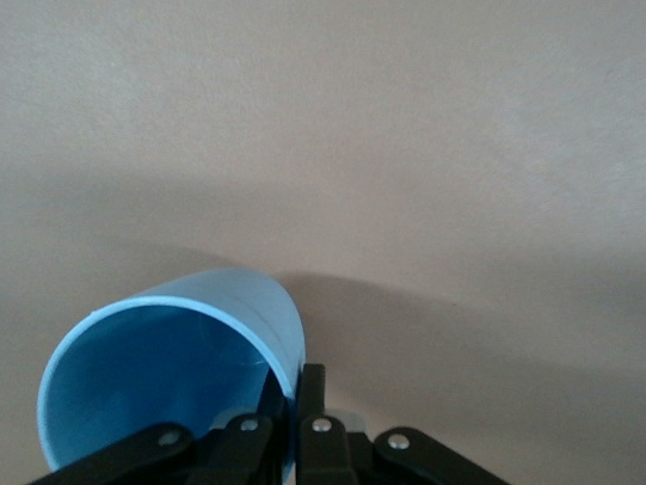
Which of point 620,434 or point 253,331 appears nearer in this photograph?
point 253,331

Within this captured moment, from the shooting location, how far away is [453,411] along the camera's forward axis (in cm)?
27.1

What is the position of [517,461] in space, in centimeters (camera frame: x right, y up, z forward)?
(11.4, -12.8, 27.1)

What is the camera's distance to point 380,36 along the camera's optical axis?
9.59 inches

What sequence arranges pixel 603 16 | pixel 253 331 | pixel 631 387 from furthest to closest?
pixel 631 387 > pixel 603 16 > pixel 253 331

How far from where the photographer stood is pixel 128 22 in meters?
0.259

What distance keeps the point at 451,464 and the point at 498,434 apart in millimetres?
190

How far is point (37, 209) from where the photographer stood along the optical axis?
0.283 metres

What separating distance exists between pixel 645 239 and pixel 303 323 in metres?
0.192

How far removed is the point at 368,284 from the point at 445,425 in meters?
0.096

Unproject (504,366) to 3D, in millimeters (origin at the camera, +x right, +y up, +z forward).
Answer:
(103, -70, 263)

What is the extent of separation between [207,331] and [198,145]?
106mm

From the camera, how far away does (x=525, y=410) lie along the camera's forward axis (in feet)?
0.871

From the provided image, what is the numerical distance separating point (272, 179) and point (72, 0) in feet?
0.505

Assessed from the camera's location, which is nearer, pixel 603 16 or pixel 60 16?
pixel 603 16

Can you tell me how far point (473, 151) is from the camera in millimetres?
247

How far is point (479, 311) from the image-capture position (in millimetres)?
260

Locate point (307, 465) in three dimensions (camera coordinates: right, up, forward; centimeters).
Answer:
(-0.3, -4.8, 10.0)

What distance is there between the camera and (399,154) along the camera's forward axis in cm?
25.2

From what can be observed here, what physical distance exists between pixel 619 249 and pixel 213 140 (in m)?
0.231

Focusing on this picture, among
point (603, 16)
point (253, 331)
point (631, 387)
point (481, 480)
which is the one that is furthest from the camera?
point (631, 387)

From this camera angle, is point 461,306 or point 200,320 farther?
point 461,306

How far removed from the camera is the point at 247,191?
0.870 feet
